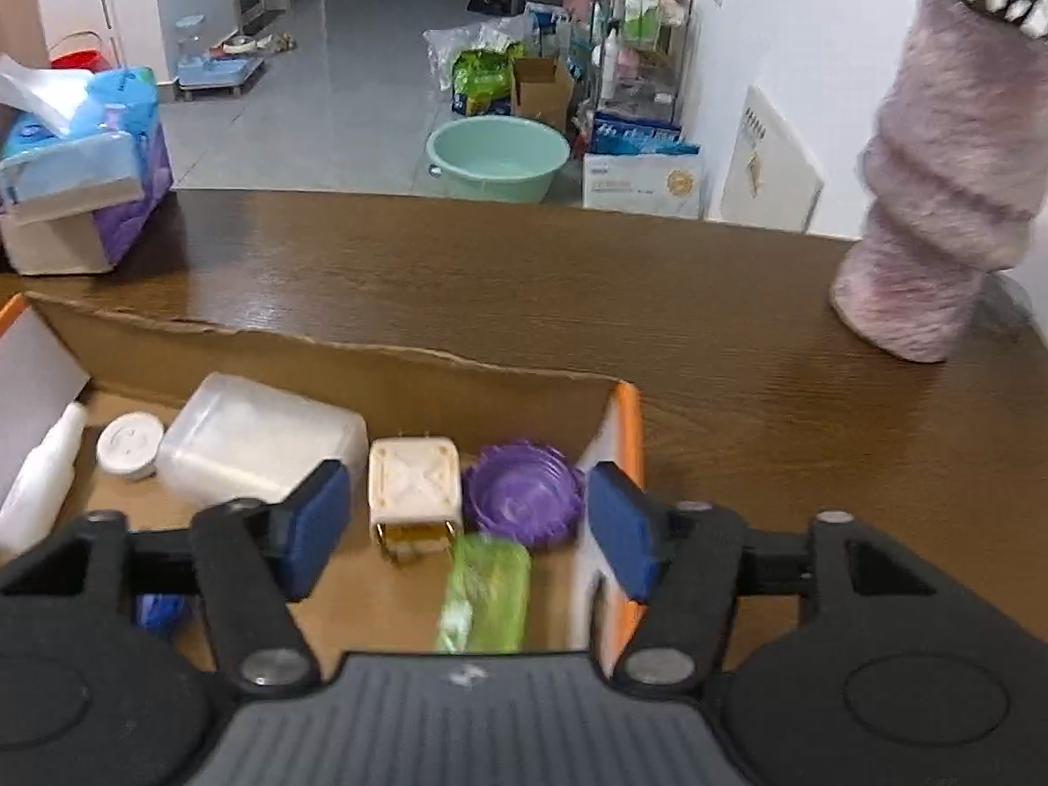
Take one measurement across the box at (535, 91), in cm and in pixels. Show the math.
Actual span ≈ 18.7 cm
Endpoints: (514, 87), (570, 98)
Span in pixels = √((570 − 514)² + (98 − 87)²) = 57 px
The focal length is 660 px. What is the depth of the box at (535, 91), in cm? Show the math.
Distance from the camera = focal length × actual span ÷ span in pixels = 660 × 18.7 ÷ 57 = 216.5 cm
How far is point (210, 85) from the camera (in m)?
2.540
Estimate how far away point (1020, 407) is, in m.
0.345
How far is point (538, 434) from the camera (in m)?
0.296
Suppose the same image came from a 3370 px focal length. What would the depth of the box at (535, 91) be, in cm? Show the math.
Distance from the camera = focal length × actual span ÷ span in pixels = 3370 × 18.7 ÷ 57 = 1105.6 cm
